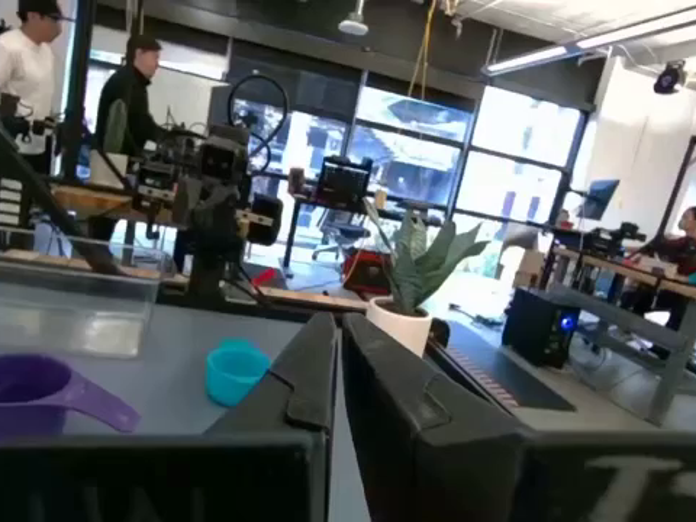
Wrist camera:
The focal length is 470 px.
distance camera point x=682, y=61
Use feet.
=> 17.0
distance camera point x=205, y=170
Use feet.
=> 1.9
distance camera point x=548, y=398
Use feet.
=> 10.8
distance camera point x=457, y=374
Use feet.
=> 2.3
